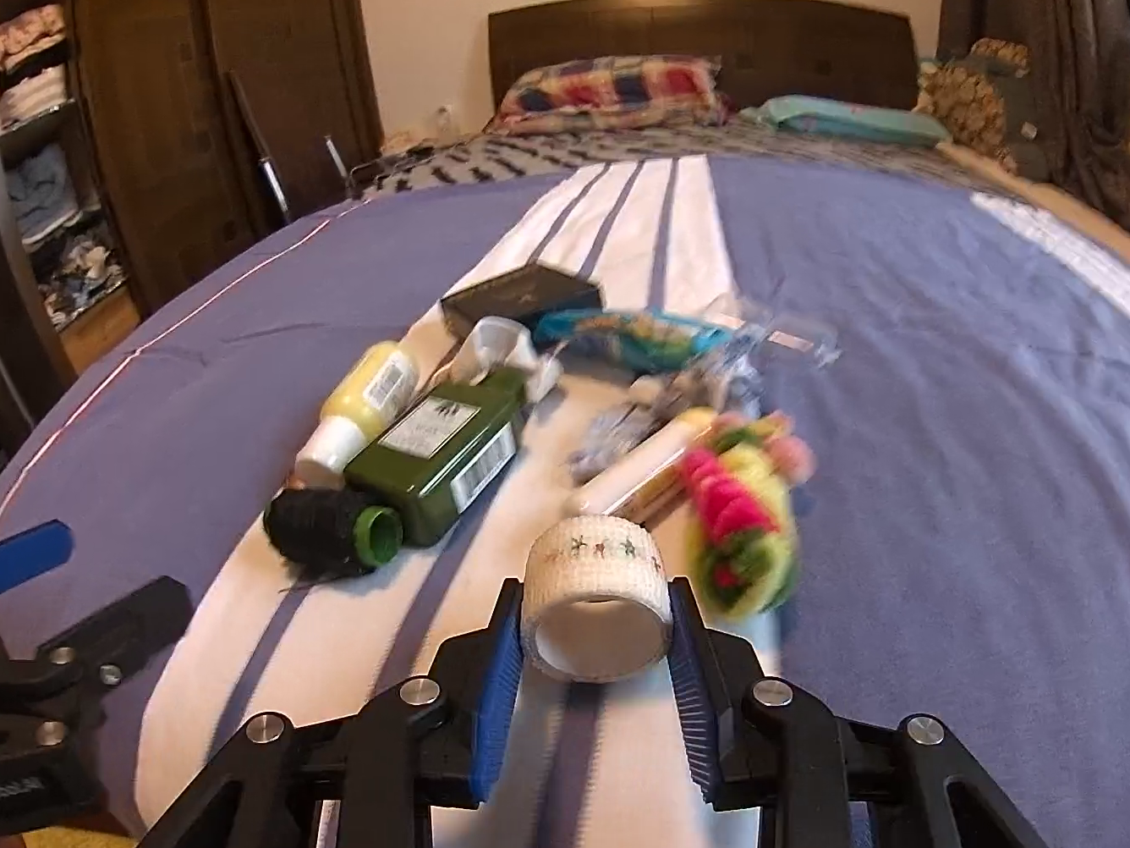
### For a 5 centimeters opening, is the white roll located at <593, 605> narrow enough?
Yep.

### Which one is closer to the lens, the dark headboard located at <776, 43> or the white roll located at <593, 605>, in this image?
The white roll is closest.

